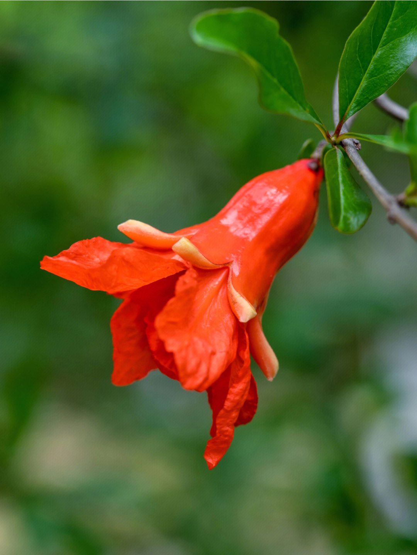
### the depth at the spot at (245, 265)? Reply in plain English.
From the lens, the spot at (245, 265) is about 5.8 in away.

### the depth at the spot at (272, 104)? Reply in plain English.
From the lens, the spot at (272, 104) is about 5.0 in away.

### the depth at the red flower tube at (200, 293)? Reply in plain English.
From the lens, the red flower tube at (200, 293) is about 5.6 in away.

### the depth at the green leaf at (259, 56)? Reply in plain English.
From the lens, the green leaf at (259, 56) is about 4.9 in away.

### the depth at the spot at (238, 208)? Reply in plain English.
From the lens, the spot at (238, 208) is about 6.1 in away.

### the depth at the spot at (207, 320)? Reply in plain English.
From the lens, the spot at (207, 320) is about 5.5 in away.

